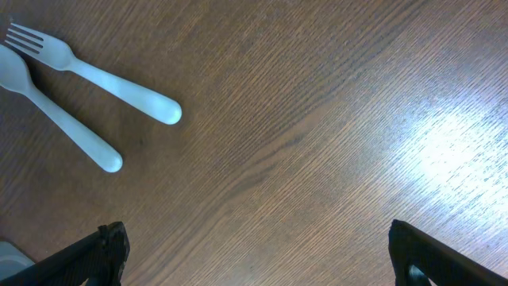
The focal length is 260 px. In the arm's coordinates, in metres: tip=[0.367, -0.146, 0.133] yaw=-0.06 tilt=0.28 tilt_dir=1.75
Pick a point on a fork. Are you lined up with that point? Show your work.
Fork: at (51, 52)
Going straight down, the gripper lands at: (263, 156)
Error right in the image: about -0.186 m
Error up in the image: about 0.092 m
Image right, in the arm's axes = (cos(yaw), sin(yaw)) = (cos(-0.06), sin(-0.06)) = (0.998, -0.060)
Image up, in the arm's axes = (-sin(yaw), cos(yaw)) = (0.060, 0.998)
Move = error right * image right + error up * image up = -0.186 * (0.998, -0.060) + 0.092 * (0.060, 0.998) = (-0.180, 0.103) m
Goal = tip + move = (0.367, -0.146) + (-0.180, 0.103) = (0.187, -0.043) m
Distance to move = sqrt((-0.180)^2 + 0.103^2) = 0.207 m
Lined up (within 0.02 m)? 0.207 >= 0.02, so no
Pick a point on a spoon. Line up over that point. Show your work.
Spoon: at (17, 83)
Going straight down, the gripper lands at: (263, 156)
Error right in the image: about -0.221 m
Error up in the image: about 0.065 m
Image right, in the arm's axes = (cos(yaw), sin(yaw)) = (cos(-0.06), sin(-0.06)) = (0.998, -0.060)
Image up, in the arm's axes = (-sin(yaw), cos(yaw)) = (0.060, 0.998)
Move = error right * image right + error up * image up = -0.221 * (0.998, -0.060) + 0.065 * (0.060, 0.998) = (-0.217, 0.078) m
Goal = tip + move = (0.367, -0.146) + (-0.217, 0.078) = (0.150, -0.068) m
Distance to move = sqrt((-0.217)^2 + 0.078^2) = 0.231 m
Lined up before the move (within 0.02 m)? 0.231 >= 0.02, so no
